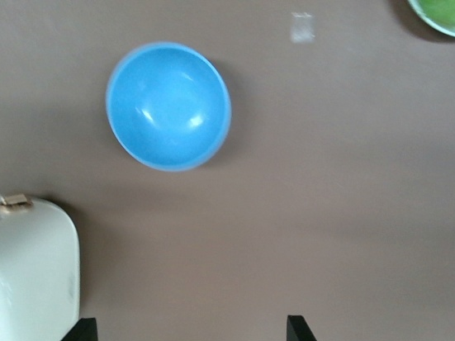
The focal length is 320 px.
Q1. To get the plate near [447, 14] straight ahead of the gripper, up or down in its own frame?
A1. up

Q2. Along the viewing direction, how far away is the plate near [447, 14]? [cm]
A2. 33.8 centimeters

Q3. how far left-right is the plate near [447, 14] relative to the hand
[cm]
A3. 25.7 centimeters to the right

